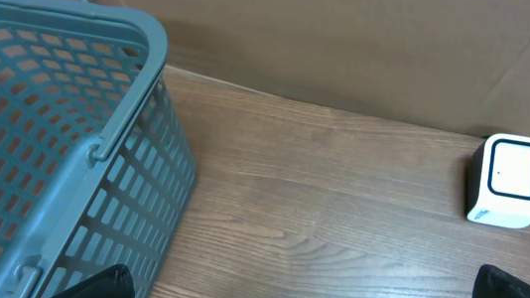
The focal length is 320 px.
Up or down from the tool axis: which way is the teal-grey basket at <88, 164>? down
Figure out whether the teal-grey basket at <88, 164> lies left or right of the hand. left
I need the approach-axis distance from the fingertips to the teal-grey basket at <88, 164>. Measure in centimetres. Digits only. 17.8
